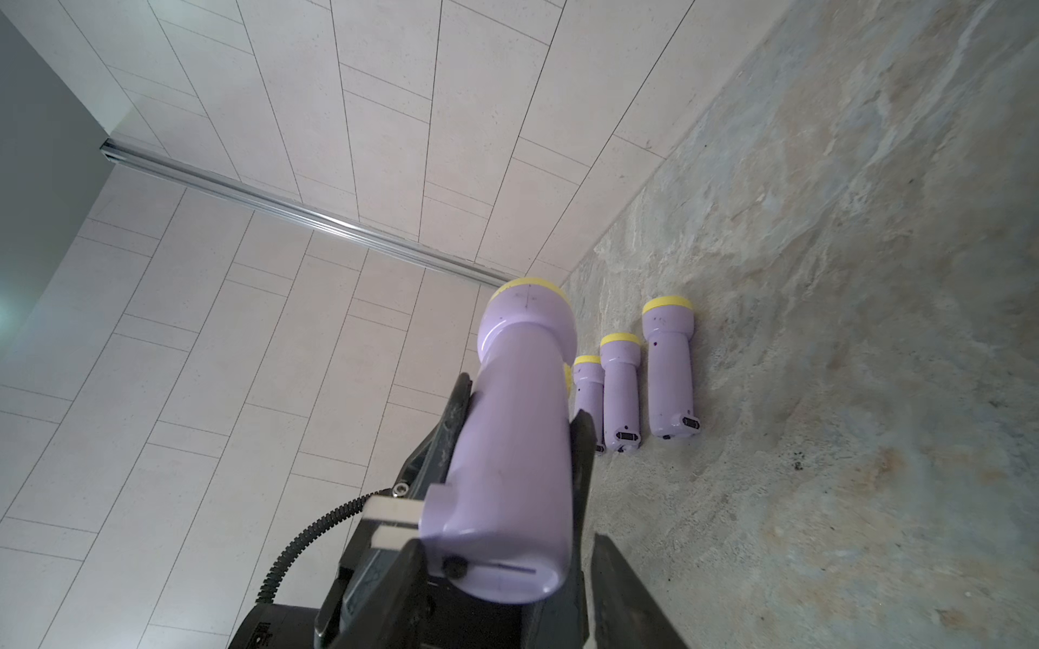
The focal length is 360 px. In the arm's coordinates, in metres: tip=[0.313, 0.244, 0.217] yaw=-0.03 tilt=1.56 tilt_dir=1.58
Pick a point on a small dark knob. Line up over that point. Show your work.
Small dark knob: at (454, 567)
Where the gripper would land: (505, 552)
Gap right in the image: about -0.004 m
Gap up in the image: about -0.003 m
Image right, in the arm's axes = (cos(yaw), sin(yaw)) = (cos(-0.03), sin(-0.03)) = (1.000, -0.030)
Image up, in the arm's axes = (-sin(yaw), cos(yaw)) = (0.030, 1.000)
Move = gap right * image right + gap up * image up = -0.004 * (1.000, -0.030) + (-0.003) * (0.030, 1.000) = (-0.004, -0.003) m
Goal = tip + move = (0.313, 0.244) + (-0.004, -0.003) = (0.309, 0.241) m
Length of the move = sqrt((-0.004)^2 + (-0.003)^2) = 0.005 m
Lined up before the move (within 0.02 m)? 0.005 < 0.02, so yes
